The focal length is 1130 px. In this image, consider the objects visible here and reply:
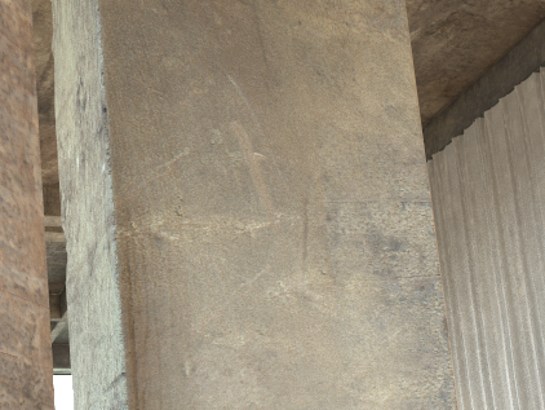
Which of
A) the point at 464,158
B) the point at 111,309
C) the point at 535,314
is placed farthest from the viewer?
the point at 464,158

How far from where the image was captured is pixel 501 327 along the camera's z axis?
15.9m

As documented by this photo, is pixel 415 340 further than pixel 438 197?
No

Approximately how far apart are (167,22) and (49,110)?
13272mm

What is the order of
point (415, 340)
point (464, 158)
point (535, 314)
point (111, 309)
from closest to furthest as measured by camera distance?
1. point (111, 309)
2. point (415, 340)
3. point (535, 314)
4. point (464, 158)

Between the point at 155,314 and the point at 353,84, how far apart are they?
43.1 inches

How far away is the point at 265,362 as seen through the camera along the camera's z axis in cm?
338

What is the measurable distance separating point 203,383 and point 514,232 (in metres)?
13.0

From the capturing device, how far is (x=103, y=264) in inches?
135

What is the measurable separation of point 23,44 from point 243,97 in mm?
1036

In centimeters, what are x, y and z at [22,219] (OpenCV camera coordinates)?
(-57, 3, 259)

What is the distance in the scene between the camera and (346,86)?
3885 mm

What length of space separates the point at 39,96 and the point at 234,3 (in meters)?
12.8

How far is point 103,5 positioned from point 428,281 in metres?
1.33

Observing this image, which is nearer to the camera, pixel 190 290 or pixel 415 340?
pixel 190 290

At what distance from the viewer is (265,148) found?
3.67 m

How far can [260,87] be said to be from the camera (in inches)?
148

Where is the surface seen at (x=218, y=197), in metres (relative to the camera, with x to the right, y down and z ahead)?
(-0.16, -0.02, 3.54)

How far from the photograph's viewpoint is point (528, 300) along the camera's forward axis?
15.3 metres

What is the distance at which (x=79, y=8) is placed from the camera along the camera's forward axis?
3840 millimetres

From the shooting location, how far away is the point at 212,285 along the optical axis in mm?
3411

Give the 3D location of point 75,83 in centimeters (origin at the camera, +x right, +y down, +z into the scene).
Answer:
(-65, -39, 386)

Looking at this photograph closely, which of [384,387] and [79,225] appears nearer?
[384,387]
